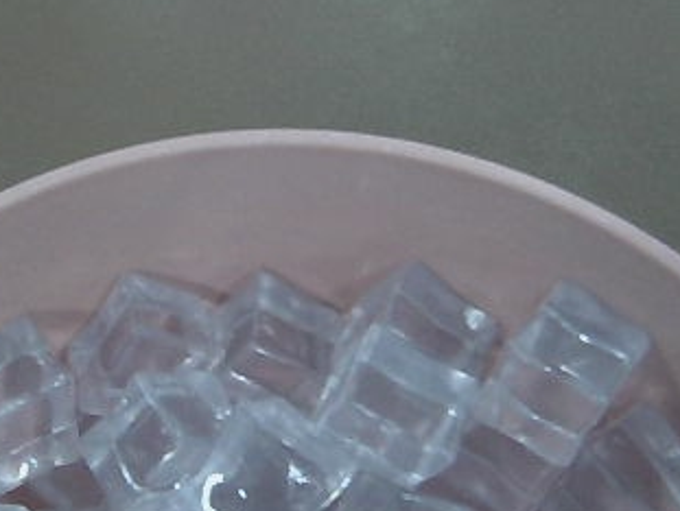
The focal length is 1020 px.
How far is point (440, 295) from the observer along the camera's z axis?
0.20 meters

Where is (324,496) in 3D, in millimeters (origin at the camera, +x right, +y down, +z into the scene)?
(-3, 43, 182)

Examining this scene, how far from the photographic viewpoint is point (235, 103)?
12.23 inches

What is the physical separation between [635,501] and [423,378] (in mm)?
44

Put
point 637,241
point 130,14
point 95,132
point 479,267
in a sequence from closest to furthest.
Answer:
point 637,241
point 479,267
point 95,132
point 130,14

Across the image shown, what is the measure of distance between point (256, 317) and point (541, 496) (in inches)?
2.55

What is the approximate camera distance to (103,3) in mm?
328

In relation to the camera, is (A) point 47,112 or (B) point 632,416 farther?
(A) point 47,112

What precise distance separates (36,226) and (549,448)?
0.10 m

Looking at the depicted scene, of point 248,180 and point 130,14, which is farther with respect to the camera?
point 130,14

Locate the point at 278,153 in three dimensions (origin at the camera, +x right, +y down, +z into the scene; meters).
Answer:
(-0.011, -0.019, 0.185)

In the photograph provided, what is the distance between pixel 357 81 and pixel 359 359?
14.3cm

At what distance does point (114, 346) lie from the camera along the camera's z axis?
20.2 centimetres

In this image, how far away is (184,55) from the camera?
319 mm

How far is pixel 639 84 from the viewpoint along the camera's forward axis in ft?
1.04

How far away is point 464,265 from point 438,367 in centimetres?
2.1

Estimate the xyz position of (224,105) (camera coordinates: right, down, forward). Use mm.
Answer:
(-36, -46, 310)

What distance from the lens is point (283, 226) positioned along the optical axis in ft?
0.66

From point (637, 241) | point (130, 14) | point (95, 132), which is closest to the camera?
point (637, 241)

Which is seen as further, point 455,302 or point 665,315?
point 455,302

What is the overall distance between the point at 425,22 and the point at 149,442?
18.7 centimetres

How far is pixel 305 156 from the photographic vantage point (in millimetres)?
186

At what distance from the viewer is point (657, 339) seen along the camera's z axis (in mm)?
185
